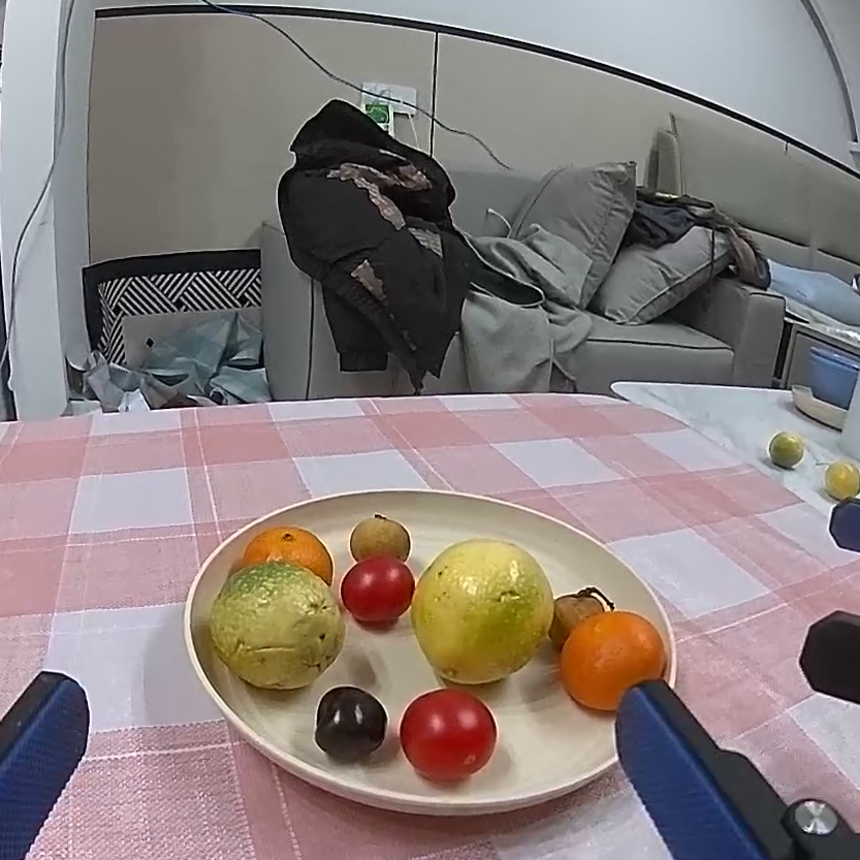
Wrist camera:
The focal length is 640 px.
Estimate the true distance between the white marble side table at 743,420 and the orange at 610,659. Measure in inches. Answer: 33.2 in
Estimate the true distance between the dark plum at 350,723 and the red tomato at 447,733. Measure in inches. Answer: 1.2 in
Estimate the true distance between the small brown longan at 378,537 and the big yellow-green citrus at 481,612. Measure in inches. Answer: 3.6 in
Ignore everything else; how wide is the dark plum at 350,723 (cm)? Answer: 2.4 cm
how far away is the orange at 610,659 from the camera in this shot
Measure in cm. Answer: 21.3 cm
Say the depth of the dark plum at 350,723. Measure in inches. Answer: 7.7 in
